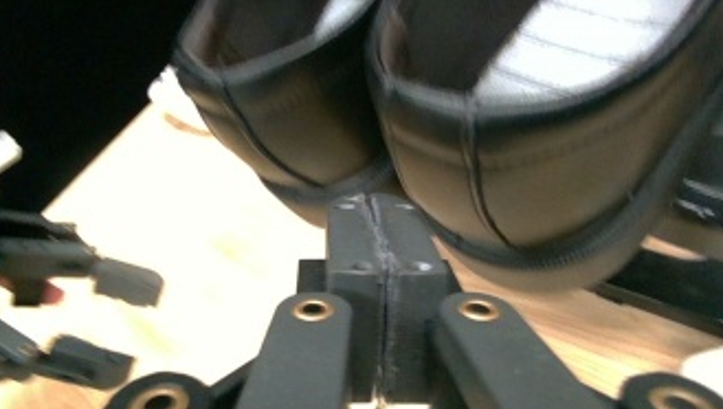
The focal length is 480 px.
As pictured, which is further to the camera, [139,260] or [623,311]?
[139,260]

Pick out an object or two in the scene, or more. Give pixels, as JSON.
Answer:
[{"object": "black shoes", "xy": [546, 133]}]

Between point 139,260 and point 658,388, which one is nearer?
point 658,388

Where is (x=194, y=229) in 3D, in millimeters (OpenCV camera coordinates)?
(-139, 21, 388)

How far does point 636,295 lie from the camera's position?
0.246 metres

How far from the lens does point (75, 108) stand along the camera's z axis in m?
0.955

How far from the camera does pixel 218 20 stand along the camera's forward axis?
185mm

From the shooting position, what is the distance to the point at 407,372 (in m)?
0.083

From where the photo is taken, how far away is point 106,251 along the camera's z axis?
1.329 feet

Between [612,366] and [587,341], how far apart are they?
0.59 inches

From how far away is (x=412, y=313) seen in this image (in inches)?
3.20

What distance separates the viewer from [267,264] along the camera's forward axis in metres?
0.342

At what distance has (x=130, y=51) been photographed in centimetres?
97.0

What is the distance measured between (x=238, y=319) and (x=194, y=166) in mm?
179

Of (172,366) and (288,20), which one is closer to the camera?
(288,20)

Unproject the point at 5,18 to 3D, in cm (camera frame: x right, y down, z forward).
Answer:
(-64.9, -33.9, 82.4)

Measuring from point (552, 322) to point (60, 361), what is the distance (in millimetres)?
246

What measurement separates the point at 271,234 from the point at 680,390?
0.317m
